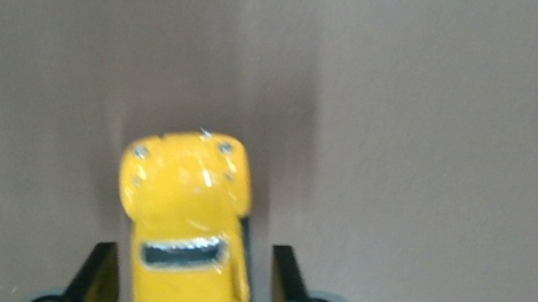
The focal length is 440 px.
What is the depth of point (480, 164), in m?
0.17
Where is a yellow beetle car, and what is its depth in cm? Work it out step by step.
Location: (183, 181)
Edge pixels: (132, 257), (246, 253)
Apparent size = √((246 - 132)² + (257 - 253)²) = 114 px
Physical size ≈ 3.7 cm
Depth = focal length · physical size / apparent size = 440 · 3.7 / 114 = 14.3 cm
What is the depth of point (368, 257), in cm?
17.6
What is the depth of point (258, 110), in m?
0.17
